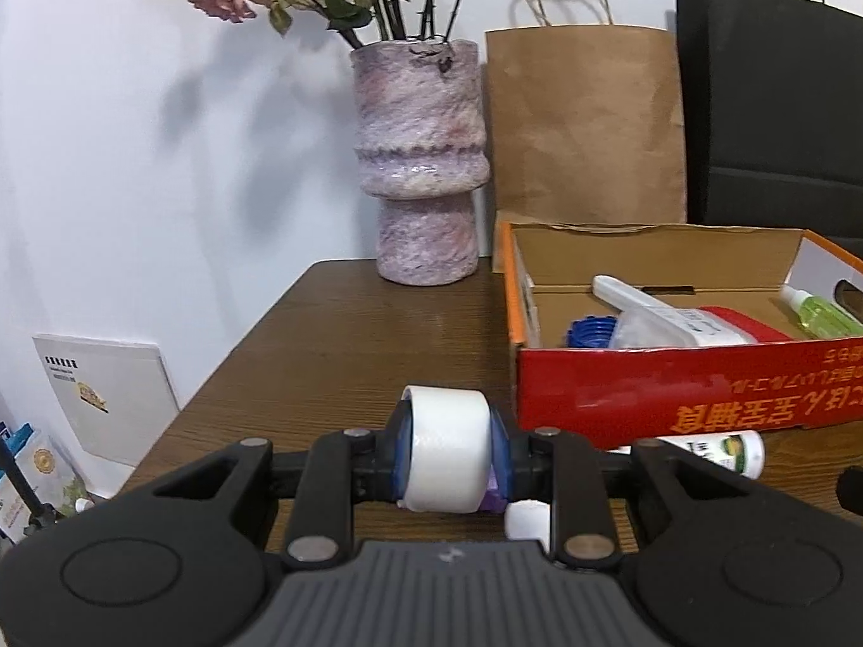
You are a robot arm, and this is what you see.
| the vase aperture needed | 12 cm |
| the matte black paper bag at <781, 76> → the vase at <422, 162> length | 38 cm |
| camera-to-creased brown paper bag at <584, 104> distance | 44 cm |
